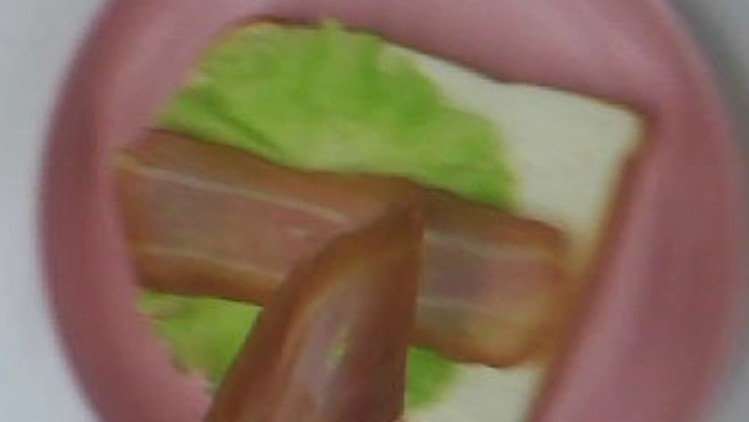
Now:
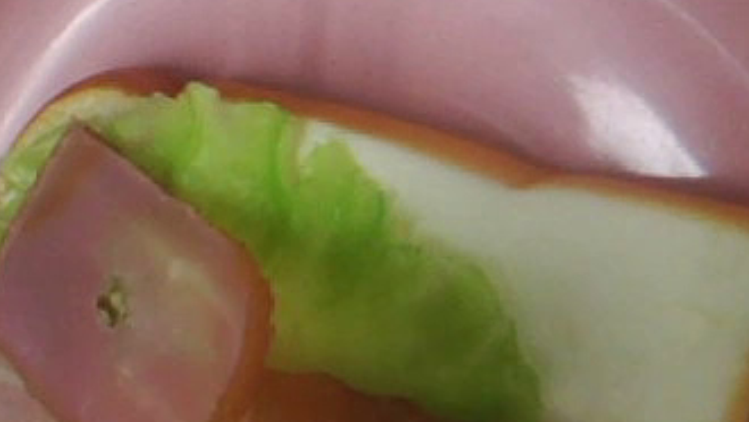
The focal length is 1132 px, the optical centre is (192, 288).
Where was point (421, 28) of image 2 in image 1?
[452, 4]
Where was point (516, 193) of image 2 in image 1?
[499, 87]
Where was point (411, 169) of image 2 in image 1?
[450, 72]
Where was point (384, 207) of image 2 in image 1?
[432, 88]
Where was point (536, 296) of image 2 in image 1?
[513, 136]
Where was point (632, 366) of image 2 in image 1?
[558, 171]
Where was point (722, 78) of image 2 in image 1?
[607, 35]
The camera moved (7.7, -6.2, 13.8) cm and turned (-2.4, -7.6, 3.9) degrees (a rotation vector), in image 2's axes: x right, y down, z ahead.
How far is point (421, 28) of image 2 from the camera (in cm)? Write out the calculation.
Same point in image 1: (452, 4)
Lens distortion: small
Without the rotation = (452, 4) rotated by (2.4, 7.6, -3.9) degrees = (597, -83)
Parallax in x = 597 - 421 = 176 px
Pixels from centre = 597 - 192 = 405 px
Depth = (focal length * move right - pixels from centre * move ahead) / parallax = (1132 * 7.7 - 405 * 13.8) / 176 = (8716.4 - 5589) / 176 = 3127.4 / 176 = 17.8 cm
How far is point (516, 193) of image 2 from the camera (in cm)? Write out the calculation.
Same point in image 1: (499, 87)
Lens distortion: small
Without the rotation = (499, 87) rotated by (2.4, 7.6, -3.9) degrees = (654, 0)
Parallax in y = 0 - 193 = -193 px
Pixels from centre = 0 - 288 = -288 px
Depth = (focal length * move down - pixels from centre * move ahead) / parallax = (1132 * (-6.2) - (-288) * 13.8) / (-193) = (-7018.4 - (-3974.4)) / (-193) = -3044 / (-193) = 15.8 cm
